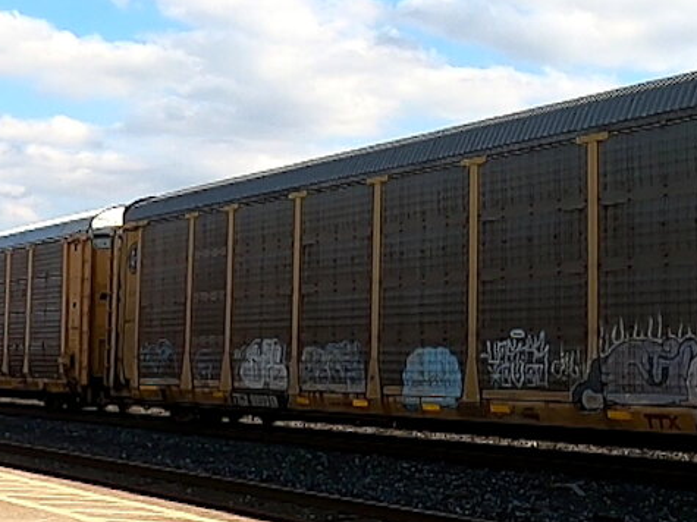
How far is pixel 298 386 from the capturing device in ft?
59.3

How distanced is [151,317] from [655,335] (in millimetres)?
12680

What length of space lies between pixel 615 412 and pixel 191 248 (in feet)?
35.8

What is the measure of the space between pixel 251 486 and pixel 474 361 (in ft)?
10.4

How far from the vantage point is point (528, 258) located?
13971mm

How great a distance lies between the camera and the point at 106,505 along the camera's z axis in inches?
485

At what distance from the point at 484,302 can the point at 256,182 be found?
6.78 metres

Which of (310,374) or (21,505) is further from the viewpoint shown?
(310,374)

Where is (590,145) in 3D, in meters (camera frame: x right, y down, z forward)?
(2.70, -1.28, 13.20)

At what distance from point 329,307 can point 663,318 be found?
657 cm

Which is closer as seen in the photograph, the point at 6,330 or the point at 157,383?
the point at 157,383

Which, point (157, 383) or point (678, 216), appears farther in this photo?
point (157, 383)

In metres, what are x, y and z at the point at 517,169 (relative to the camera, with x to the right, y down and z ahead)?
(2.02, -1.10, 14.32)

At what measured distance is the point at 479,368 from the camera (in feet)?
47.7

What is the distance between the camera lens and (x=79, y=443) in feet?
65.4

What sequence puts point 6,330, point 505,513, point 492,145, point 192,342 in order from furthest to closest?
1. point 6,330
2. point 192,342
3. point 492,145
4. point 505,513

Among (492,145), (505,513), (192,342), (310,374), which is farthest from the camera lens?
(192,342)

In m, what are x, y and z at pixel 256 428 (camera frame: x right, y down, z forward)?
(-1.52, 2.83, 21.16)

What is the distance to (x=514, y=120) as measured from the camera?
14879 millimetres

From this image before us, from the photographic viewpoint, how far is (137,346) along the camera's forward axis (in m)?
23.4

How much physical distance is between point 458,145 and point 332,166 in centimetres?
321

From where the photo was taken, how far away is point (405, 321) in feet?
52.3

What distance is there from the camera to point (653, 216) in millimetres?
12256
